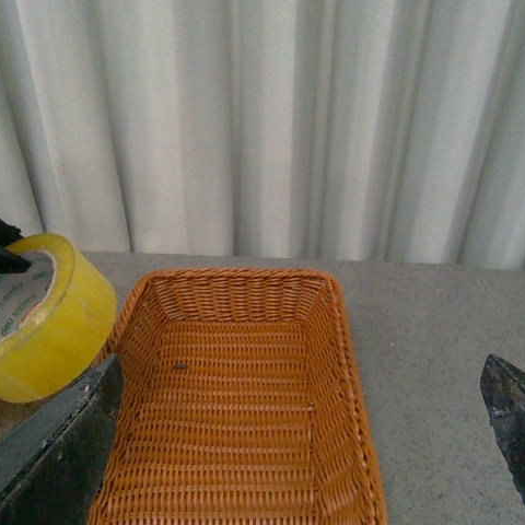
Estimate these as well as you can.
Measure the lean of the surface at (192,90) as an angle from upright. ~2 deg
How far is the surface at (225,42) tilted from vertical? ~1 deg
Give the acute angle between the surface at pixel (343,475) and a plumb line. ~28 deg
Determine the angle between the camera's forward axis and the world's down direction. ~61 deg
